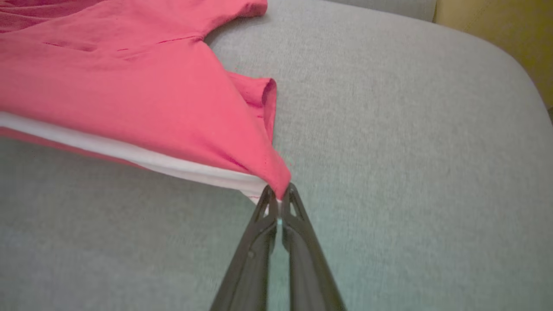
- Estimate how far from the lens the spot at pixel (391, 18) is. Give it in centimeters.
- 30.4 centimeters.
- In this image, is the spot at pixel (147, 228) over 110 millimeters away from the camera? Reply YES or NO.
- YES.
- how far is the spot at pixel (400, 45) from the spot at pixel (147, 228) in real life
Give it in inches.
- 14.3 inches.
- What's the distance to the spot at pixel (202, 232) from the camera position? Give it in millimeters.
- 170 millimeters.
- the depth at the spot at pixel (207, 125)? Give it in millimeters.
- 166 millimeters.
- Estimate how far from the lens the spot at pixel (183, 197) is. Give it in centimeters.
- 17.7 centimeters.
